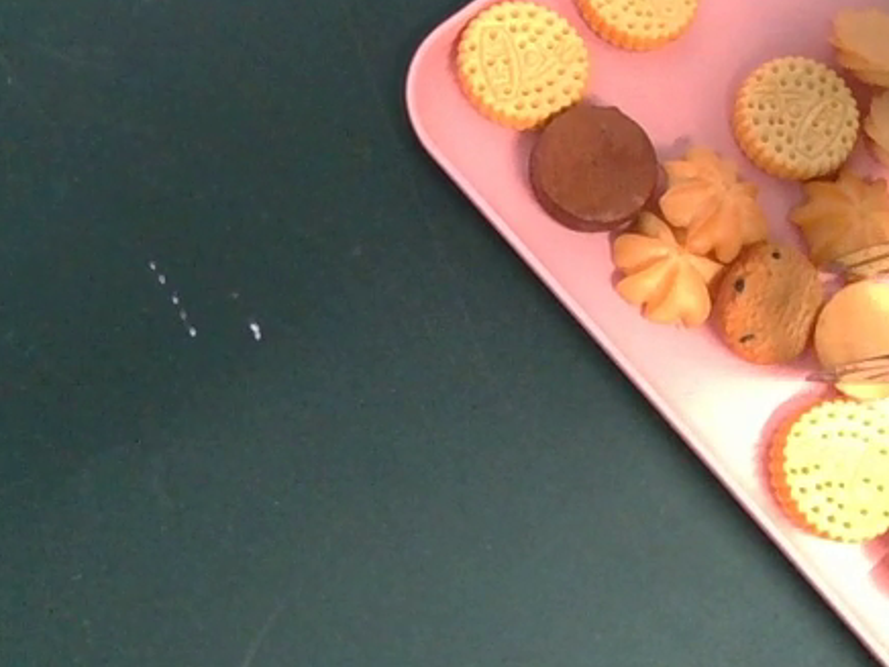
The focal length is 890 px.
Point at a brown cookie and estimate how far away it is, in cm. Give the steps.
Position in the image: (769, 296)
Edges: (745, 357), (785, 247)
Span in pixels = √((785 - 745)² + (357 - 247)²) = 117 px
Actual span ≈ 4.0 cm
Distance = focal length × actual span / span in pixels = 890 × 4.0 / 117 = 30.4 cm
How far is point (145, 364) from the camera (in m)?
0.291
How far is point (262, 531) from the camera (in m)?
0.283
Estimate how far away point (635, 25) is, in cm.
32.7
